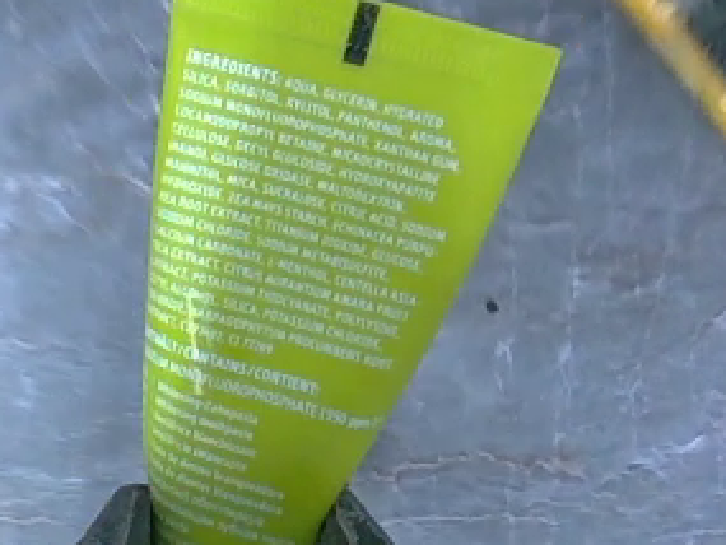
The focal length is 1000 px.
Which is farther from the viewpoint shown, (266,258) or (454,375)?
(454,375)

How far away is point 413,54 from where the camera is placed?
4.57 inches

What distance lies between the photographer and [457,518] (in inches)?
8.19

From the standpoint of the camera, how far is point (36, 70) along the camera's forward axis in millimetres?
180

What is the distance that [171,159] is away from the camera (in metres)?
0.119

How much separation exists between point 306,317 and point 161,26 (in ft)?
0.276

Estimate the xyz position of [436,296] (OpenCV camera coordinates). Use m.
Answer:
(0.009, 0.003, 0.121)

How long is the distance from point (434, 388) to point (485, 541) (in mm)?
37

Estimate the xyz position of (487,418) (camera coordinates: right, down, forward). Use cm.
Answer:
(2.5, 3.0, 20.4)

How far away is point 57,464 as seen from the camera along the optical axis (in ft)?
0.644

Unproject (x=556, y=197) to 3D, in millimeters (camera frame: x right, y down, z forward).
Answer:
(36, -14, 196)

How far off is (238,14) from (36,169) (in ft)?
0.272

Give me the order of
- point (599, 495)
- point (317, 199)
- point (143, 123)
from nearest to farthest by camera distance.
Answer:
point (317, 199) < point (143, 123) < point (599, 495)

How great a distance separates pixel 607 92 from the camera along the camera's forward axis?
0.632 feet

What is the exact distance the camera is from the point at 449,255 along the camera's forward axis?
4.72 inches

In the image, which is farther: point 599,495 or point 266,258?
point 599,495

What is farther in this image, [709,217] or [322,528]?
[709,217]

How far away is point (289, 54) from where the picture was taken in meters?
0.116

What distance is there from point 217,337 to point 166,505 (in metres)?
0.025

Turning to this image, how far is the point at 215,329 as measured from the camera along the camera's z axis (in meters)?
0.120

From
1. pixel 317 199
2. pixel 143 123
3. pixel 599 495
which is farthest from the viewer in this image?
pixel 599 495

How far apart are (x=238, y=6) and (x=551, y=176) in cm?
9.4
